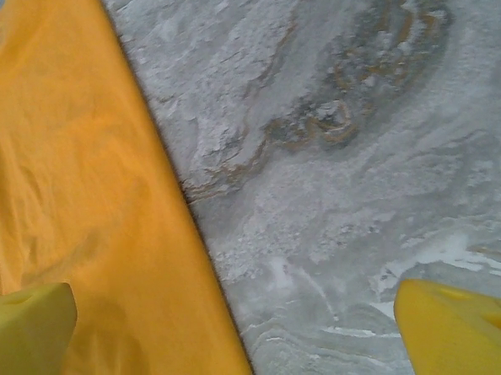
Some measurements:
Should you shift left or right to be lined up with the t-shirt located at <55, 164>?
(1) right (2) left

2

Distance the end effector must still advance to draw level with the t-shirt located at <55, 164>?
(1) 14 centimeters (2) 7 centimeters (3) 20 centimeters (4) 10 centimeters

3

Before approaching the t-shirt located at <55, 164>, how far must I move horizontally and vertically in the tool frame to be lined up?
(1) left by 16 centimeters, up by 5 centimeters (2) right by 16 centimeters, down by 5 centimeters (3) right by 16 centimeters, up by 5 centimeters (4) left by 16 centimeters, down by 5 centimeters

4

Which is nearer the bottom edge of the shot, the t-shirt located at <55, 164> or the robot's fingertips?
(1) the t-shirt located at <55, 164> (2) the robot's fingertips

2

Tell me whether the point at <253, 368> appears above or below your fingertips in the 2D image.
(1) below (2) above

1

